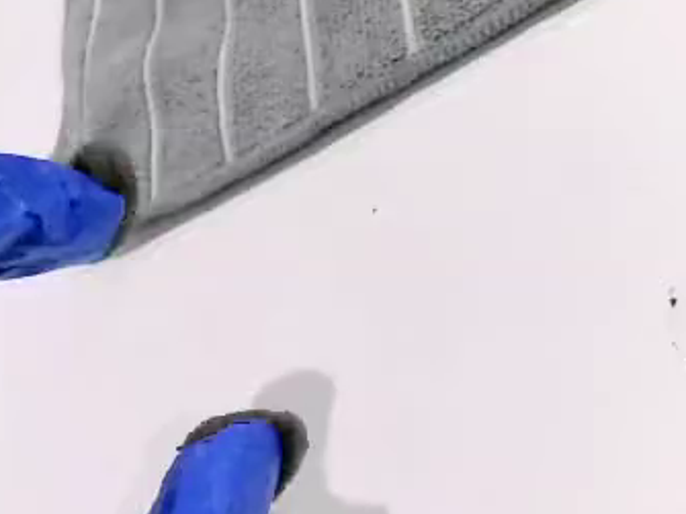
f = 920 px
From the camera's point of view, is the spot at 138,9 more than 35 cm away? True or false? false
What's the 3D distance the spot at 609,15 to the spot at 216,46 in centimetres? 9.9 cm
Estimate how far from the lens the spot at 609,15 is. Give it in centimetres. 15.9 cm
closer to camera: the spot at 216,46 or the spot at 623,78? the spot at 623,78
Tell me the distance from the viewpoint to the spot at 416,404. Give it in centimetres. 15.4 cm
